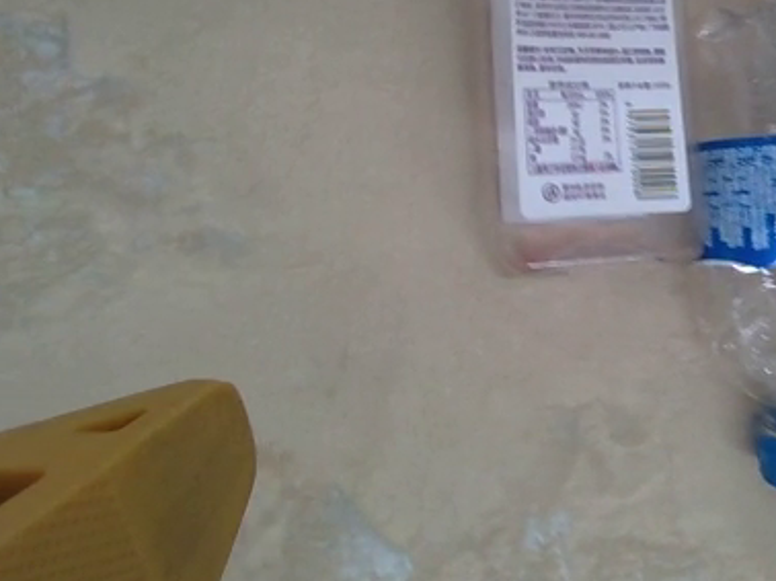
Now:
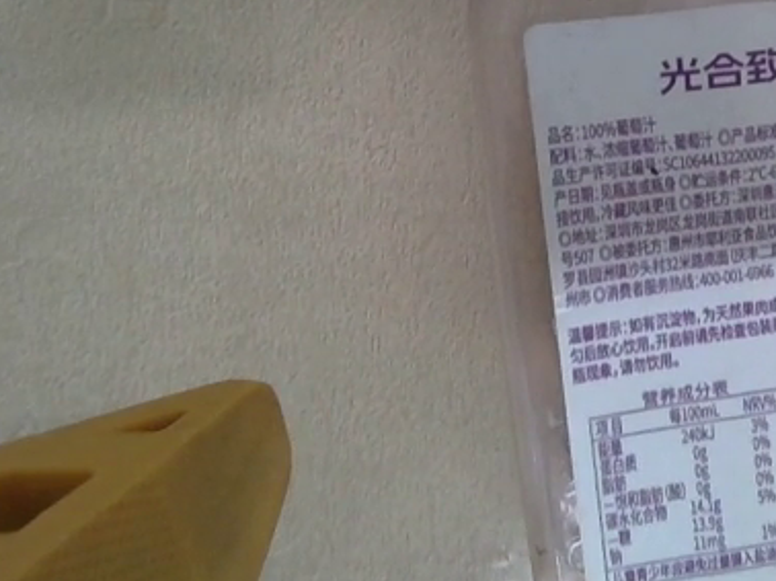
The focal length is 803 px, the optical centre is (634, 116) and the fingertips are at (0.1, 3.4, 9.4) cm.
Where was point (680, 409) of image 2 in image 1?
[566, 91]
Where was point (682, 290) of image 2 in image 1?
[569, 38]
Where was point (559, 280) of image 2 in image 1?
[514, 22]
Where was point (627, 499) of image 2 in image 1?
[539, 130]
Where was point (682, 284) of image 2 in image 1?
[569, 35]
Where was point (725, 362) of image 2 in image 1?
[587, 73]
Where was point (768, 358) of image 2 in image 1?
[607, 74]
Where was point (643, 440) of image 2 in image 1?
[548, 103]
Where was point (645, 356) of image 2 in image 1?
[551, 64]
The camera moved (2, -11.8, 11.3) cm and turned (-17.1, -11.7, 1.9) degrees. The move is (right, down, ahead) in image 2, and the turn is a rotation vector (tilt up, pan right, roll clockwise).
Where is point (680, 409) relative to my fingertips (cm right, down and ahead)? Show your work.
Match in image 1: (566, 91)
Lens distortion: small
Corrected for the turn = (566, 91) rotated by (17.1, 11.7, -1.9) degrees = (728, -160)
Disparity in y = -160 - 409 = -569 px
Pixels from centre = -160 - 116 = -276 px
Depth = (focal length * move down - pixels from centre * move ahead) / disparity = (803 * (-11.8) - (-276) * 11.3) / (-569) = (-9475.4 - (-3118.8)) / (-569) = -6356.6 / (-569) = 11.2 cm
Right of the camera = (x - centre x) * depth / focal length = (680 - 634) * 11.2 / 803 = 0.6 cm
Down from the camera = (y - centre y) * depth / focal length = (409 - 116) * 11.2 / 803 = 4.1 cm
Offset = (right, down, depth) - fingertips = (0.6, 4.1, 11.2) - (0.1, 3.4, 9.4) = (0.5, 0.7, 1.8) cm
Between the fingers? maybe
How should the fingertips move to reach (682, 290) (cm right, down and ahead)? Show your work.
Match in image 1: (569, 38)
Lens distortion: small
Corrected for the turn = (569, 38) rotated by (17.1, 11.7, -1.9) degrees = (729, -221)
Disparity in y = -221 - 290 = -511 px
Pixels from centre = -221 - 116 = -337 px
Depth = (focal length * move down - pixels from centre * move ahead) / disparity = (803 * (-11.8) - (-337) * 11.3) / (-511) = (-9475.4 - (-3808.1)) / (-511) = -5667.3 / (-511) = 11.1 cm
Right of the camera = (x - centre x) * depth / focal length = (682 - 634) * 11.1 / 803 = 0.7 cm
Down from the camera = (y - centre y) * depth / focal length = (290 - 116) * 11.1 / 803 = 2.4 cm
Offset = (right, down, depth) - fingertips = (0.7, 2.4, 11.1) - (0.1, 3.4, 9.4) = (0.6, -1.0, 1.7) cm
Between the fingers? no
